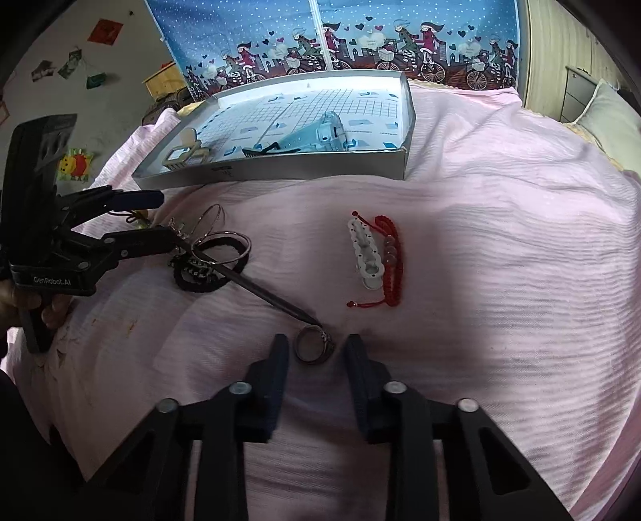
In this image, the depth of the point at (x=134, y=392) is roughly 10.0 centimeters.
In this image, the depth of the grey tray near (x=280, y=174) is roughly 19.8 centimeters.
In this image, the depth of the soft pink sheet near (x=500, y=249) is roughly 12.4 centimeters.
In this image, the depth of the point at (x=340, y=450) is roughly 8.7 centimeters.
